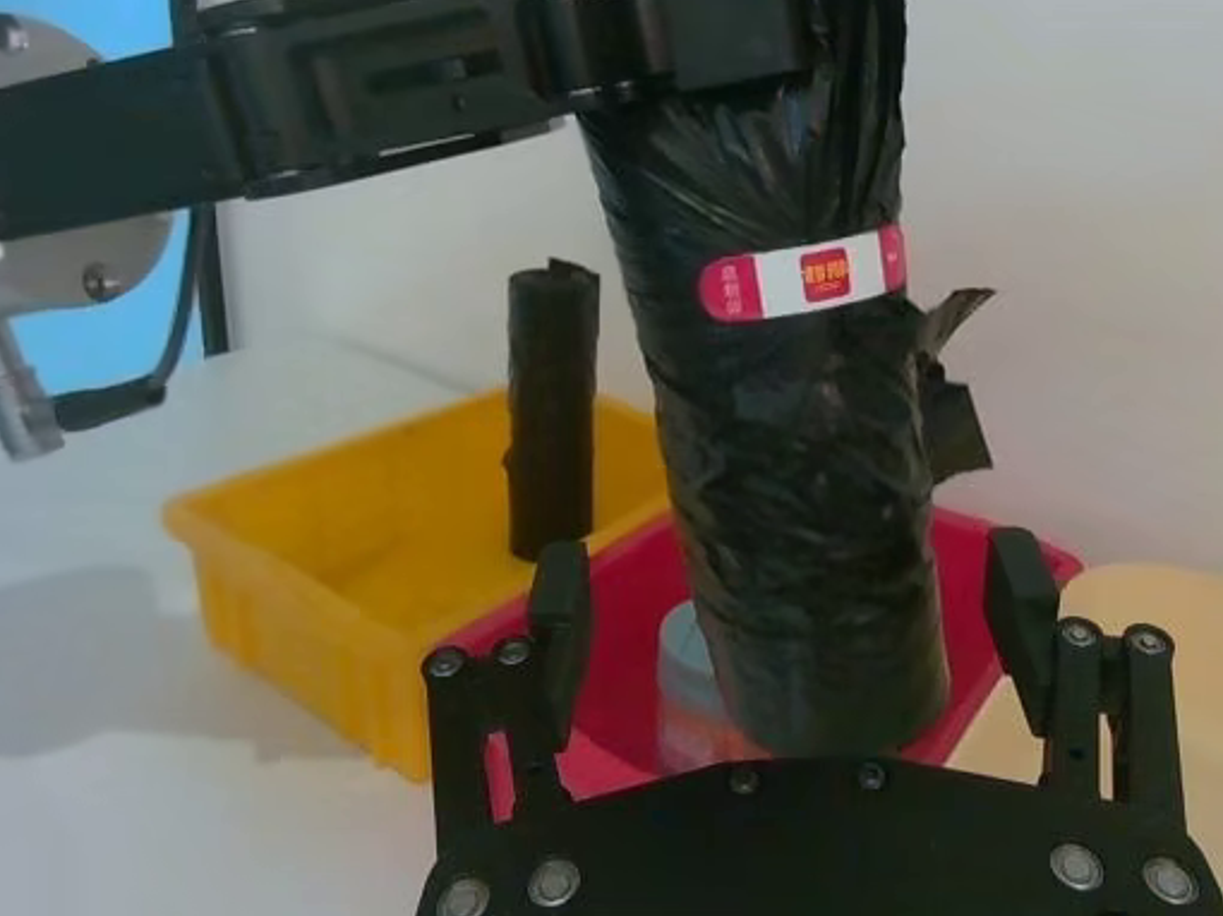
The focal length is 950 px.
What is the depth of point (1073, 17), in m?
0.441
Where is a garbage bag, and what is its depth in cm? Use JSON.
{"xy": [799, 452], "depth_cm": 14.9}
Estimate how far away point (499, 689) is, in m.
0.141
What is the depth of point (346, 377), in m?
0.738
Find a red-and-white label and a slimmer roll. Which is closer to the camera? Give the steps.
Red-and-white label: pixel (799, 279), depth: about 14.3 cm
Slimmer roll: pixel (555, 303), depth: about 46.4 cm
Compare the depths: 14.3 < 46.4
Closer to the camera: red-and-white label
